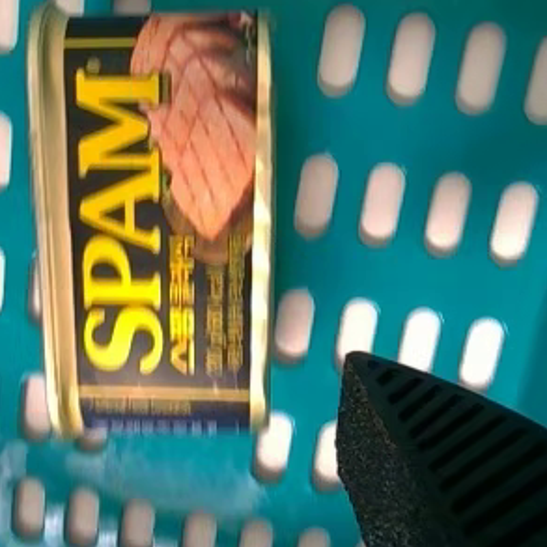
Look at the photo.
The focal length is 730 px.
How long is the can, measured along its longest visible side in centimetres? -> 8.8 centimetres.
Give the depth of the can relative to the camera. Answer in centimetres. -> 15.4 centimetres.
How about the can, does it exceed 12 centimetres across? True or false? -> False.
